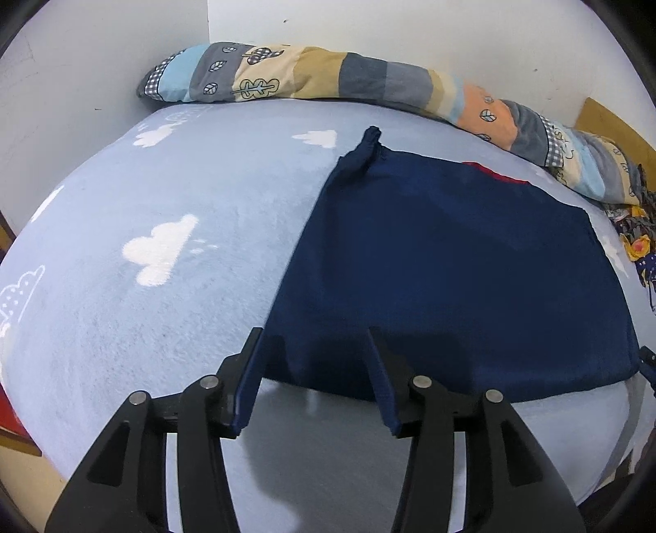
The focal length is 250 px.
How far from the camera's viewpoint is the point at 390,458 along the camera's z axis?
11.5cm

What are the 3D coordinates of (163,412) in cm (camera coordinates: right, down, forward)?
(-5.1, 4.8, 6.4)

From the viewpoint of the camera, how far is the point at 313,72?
1.546 ft

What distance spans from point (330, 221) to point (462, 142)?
46.3 cm

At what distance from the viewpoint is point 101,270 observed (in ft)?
0.653

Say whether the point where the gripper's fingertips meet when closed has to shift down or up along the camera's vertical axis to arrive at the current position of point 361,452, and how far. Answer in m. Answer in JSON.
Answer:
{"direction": "down", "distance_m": 0.074}

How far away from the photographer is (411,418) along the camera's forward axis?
0.063 m

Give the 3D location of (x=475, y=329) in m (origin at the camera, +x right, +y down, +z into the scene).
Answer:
(0.114, 0.043, 0.151)

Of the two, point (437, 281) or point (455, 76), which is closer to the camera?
point (437, 281)

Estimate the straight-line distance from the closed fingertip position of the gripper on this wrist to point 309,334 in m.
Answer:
0.012

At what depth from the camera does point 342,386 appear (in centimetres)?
12.8

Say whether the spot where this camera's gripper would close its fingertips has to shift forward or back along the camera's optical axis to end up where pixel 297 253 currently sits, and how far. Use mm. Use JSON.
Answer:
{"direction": "forward", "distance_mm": 44}

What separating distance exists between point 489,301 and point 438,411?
146mm

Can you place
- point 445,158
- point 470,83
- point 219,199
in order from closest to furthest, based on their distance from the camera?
point 219,199 < point 445,158 < point 470,83

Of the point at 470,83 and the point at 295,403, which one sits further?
the point at 470,83

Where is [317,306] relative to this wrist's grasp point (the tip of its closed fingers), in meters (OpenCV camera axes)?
(0.001, -0.012, 0.022)

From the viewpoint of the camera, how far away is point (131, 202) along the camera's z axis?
0.268 m

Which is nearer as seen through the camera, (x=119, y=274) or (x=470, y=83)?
(x=119, y=274)

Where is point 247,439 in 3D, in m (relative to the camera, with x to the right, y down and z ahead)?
(-0.042, 0.105, 0.126)

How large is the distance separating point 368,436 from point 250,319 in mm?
115

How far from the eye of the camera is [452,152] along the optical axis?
0.392 m

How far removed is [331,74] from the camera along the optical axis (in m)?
0.467

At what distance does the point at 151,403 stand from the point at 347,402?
11.3cm

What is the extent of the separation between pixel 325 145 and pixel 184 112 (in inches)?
17.67

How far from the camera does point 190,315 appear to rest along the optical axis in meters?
0.178

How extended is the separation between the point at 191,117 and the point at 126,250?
0.446 m

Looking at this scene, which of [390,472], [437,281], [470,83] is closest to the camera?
[390,472]
